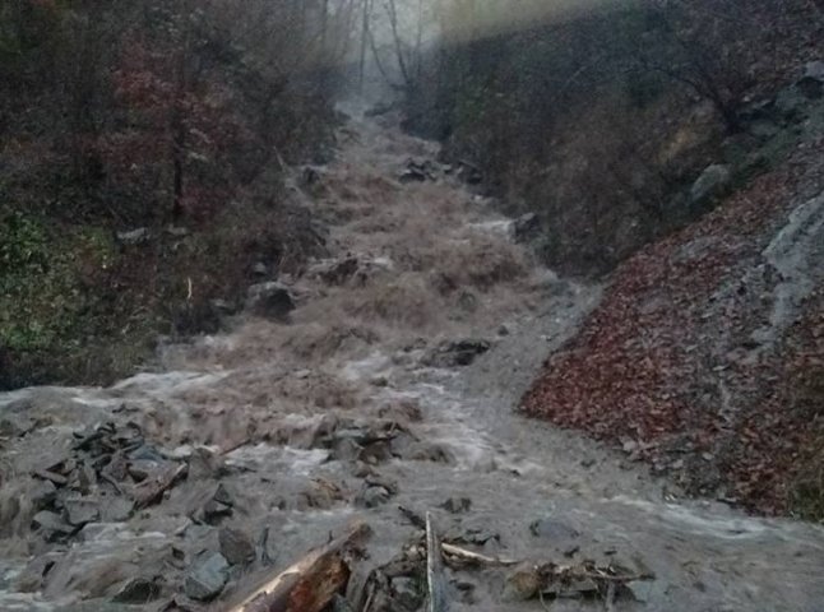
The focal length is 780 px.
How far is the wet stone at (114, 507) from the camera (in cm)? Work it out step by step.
Endpoints: (99, 508), (134, 508)
Actual size ≈ 38.4 cm
Size in the image = 134 − 99 = 35 px
Distance from the camera = focal length × actual size / size in the image = 780 × 38.4 / 35 = 855.8 cm
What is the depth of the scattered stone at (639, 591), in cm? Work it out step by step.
Endpoints: (626, 587), (652, 587)
Actual size ≈ 22.9 cm
Size in the image = 652 − 626 = 26 px
Distance from the camera = focal length × actual size / size in the image = 780 × 22.9 / 26 = 687.0 cm
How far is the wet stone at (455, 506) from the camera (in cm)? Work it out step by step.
Endpoints: (439, 505), (471, 504)
Actual size ≈ 35.5 cm
Size in the image = √((471 − 439)² + (505 − 504)²) = 32 px
Distance from the camera = focal length × actual size / size in the image = 780 × 35.5 / 32 = 865.3 cm
